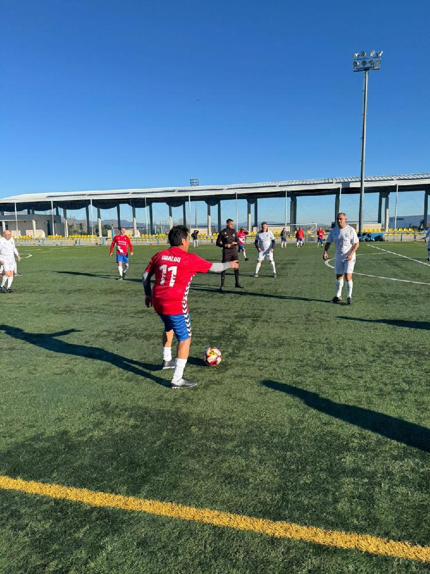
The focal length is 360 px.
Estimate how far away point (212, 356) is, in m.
4.992
